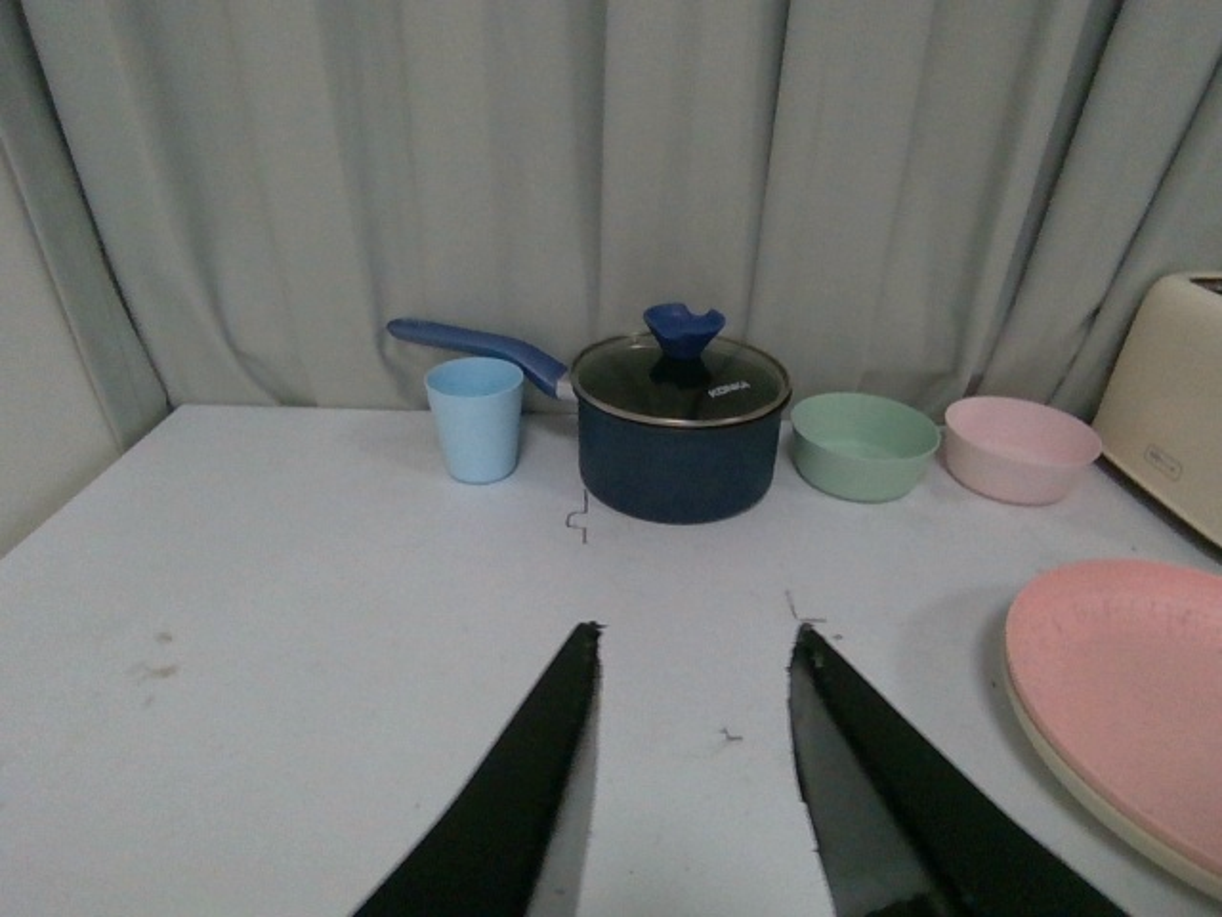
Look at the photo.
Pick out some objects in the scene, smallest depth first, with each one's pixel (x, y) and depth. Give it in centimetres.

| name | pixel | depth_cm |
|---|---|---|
| pink plate | [1116, 665] | 44.5 |
| dark blue saucepan | [678, 421] | 52.7 |
| light blue cup | [476, 404] | 57.9 |
| cream toaster | [1158, 419] | 59.7 |
| gray curtain | [927, 205] | 59.9 |
| pink bowl | [1005, 449] | 67.2 |
| green bowl | [856, 447] | 67.5 |

